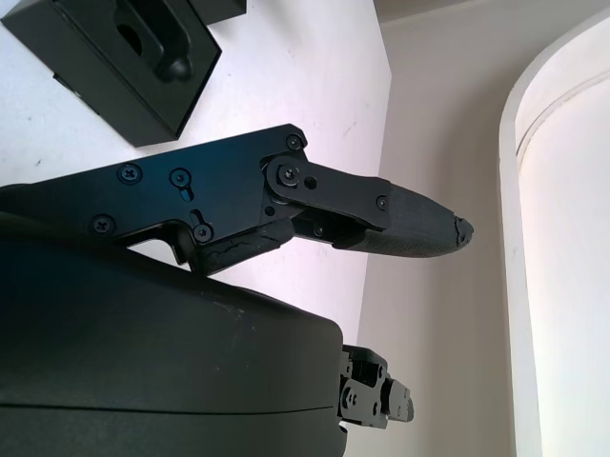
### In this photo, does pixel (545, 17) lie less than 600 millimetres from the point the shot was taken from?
No.

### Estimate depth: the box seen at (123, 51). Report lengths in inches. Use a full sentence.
The box seen at (123, 51) has a depth from the camera of 7.6 inches.

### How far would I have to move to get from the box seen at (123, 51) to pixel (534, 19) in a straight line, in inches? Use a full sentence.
Between the box seen at (123, 51) and pixel (534, 19), the distance is 55.5 inches.

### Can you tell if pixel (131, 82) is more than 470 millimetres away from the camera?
No.

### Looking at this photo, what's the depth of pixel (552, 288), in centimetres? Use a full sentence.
Pixel (552, 288) lies at roughly 79.7 centimetres from the camera.

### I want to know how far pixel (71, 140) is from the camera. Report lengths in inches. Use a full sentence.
Pixel (71, 140) appears at a camera distance of 8.1 inches.

